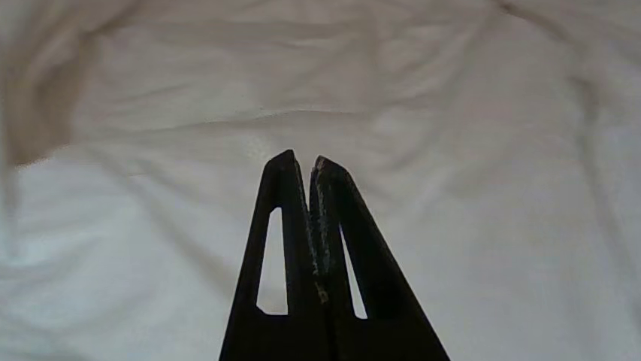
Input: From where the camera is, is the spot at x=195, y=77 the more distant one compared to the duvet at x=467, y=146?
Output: Yes
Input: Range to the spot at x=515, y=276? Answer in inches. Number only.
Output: 13.8
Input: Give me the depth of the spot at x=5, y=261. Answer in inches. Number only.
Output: 10.6
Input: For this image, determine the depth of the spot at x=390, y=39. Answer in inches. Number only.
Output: 23.5
